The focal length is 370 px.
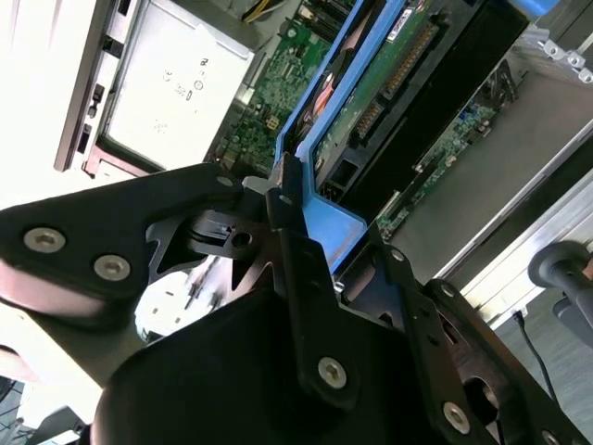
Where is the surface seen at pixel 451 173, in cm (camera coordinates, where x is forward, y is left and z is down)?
(43.4, -18.5, -5.5)

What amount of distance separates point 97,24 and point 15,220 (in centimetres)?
22.8

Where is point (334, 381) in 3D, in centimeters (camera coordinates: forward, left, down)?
(6.3, -0.7, 2.8)

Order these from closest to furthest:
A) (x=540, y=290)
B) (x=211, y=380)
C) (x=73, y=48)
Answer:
(x=211, y=380)
(x=73, y=48)
(x=540, y=290)

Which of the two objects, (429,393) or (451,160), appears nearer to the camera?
(429,393)

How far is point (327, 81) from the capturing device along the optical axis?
193 mm

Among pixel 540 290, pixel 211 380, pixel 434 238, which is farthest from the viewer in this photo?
pixel 540 290

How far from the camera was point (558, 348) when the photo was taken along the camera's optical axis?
1.853 m

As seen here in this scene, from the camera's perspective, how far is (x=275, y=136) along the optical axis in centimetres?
42.7

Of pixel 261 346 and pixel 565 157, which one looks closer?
pixel 261 346

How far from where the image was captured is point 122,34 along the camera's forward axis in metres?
0.244

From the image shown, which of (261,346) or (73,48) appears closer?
(261,346)

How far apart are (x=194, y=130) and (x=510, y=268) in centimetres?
49.1

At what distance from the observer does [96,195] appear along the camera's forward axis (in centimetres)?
8.1

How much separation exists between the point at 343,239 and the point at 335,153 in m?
0.031

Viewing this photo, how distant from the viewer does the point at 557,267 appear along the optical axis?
0.513 metres

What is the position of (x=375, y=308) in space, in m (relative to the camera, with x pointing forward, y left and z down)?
(0.110, -0.024, 0.026)

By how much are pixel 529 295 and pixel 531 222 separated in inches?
13.14

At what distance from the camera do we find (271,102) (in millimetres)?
411

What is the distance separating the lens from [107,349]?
6.5 cm

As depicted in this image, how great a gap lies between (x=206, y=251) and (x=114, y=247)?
0.118ft

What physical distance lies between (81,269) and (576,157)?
1.082 feet

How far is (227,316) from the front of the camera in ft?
0.239
